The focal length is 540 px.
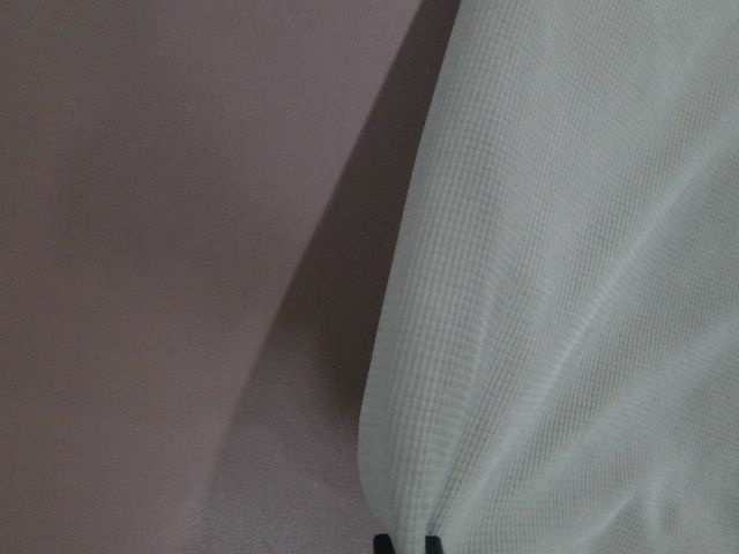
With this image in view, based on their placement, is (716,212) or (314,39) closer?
(314,39)

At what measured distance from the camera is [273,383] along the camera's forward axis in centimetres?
18.3

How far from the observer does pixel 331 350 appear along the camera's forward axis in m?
0.188

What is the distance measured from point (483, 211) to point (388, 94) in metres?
0.059

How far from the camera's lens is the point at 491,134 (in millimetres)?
166

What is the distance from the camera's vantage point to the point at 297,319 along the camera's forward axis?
0.184 m

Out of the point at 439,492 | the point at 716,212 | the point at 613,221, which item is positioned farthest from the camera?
the point at 716,212

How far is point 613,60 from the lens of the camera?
196mm

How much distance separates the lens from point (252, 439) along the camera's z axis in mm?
183

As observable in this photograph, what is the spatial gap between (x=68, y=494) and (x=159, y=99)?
12.8 cm

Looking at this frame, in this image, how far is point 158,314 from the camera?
173 millimetres

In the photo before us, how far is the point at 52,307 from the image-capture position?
0.164 meters

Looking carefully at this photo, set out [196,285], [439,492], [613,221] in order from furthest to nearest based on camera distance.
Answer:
[613,221], [196,285], [439,492]

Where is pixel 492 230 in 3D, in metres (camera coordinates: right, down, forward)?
(0.037, -0.015, 0.161)

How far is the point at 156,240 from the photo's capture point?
171 millimetres

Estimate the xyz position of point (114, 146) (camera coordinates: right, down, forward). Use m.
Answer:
(-0.079, -0.041, 0.166)

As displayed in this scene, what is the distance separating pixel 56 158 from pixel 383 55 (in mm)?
110

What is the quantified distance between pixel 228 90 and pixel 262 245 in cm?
5.1

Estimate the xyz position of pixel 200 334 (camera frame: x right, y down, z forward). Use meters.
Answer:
(-0.056, 0.018, 0.176)

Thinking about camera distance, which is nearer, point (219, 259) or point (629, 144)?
point (219, 259)

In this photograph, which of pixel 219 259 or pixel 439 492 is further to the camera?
pixel 219 259

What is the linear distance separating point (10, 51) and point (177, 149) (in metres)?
0.053

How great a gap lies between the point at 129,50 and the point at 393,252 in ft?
0.346
